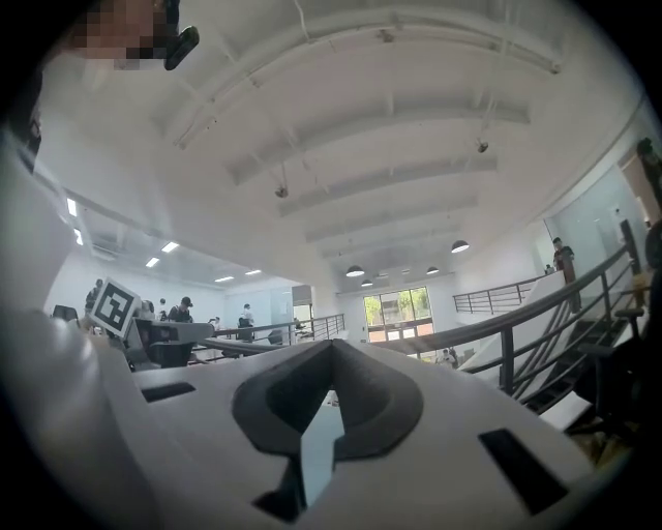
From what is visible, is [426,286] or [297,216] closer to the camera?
[297,216]

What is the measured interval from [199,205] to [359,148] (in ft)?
9.46

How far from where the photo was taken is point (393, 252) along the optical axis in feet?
20.64

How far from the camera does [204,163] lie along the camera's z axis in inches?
74.94

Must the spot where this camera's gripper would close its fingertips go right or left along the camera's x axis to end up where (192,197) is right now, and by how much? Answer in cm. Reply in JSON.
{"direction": "left", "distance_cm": 210.0}

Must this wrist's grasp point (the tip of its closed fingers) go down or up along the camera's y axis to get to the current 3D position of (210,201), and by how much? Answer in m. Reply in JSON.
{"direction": "up", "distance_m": 1.084}

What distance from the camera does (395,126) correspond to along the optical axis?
6.099 ft

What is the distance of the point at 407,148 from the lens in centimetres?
245.4

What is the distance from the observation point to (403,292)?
23.727ft

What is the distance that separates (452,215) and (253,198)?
19.412ft

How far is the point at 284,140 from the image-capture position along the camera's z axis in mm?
2093

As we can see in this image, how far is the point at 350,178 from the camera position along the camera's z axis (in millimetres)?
3199

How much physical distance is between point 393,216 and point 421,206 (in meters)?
0.92

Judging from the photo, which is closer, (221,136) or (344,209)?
(221,136)

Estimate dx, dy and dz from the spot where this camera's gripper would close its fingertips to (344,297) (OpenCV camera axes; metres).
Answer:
(0.633, 1.676, 7.699)

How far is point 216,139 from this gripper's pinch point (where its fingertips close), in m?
3.13

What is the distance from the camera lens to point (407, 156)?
265.2 cm

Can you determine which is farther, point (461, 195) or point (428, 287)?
point (428, 287)

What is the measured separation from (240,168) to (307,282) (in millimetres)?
3848

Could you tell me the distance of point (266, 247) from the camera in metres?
3.49

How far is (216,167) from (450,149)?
4.56 meters

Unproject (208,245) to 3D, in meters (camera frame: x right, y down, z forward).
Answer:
(-1.951, -0.278, 2.074)

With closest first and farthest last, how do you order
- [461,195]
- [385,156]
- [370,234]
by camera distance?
[385,156]
[461,195]
[370,234]

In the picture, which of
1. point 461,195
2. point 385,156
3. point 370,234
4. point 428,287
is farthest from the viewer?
point 428,287

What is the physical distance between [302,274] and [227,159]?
3700mm

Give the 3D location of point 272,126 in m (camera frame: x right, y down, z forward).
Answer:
(-0.905, -2.062, 1.825)

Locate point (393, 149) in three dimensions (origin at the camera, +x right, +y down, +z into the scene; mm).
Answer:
(1163, -2177, 2489)
